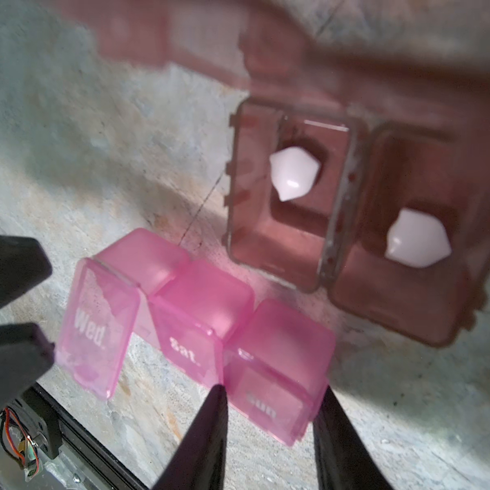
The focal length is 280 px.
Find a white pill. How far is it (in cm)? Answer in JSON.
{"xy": [294, 165], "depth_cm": 7.5}
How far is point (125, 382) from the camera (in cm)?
17.4
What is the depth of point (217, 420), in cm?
7.7
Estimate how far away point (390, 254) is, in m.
0.07
